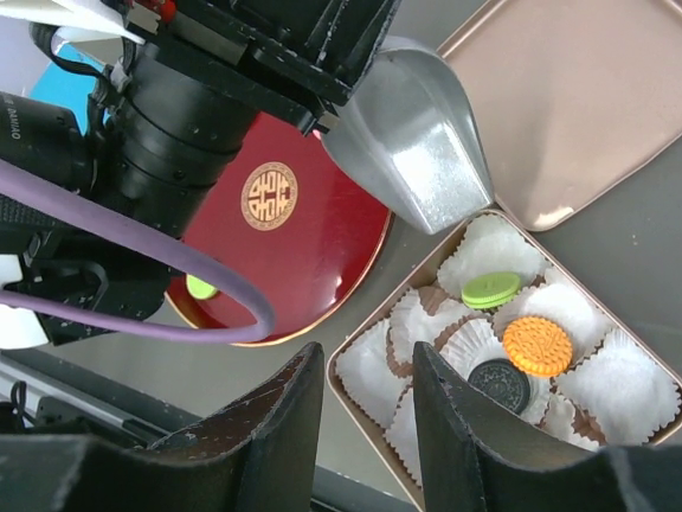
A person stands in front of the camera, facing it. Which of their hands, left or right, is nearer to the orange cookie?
Left.

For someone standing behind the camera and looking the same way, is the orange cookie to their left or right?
Right.

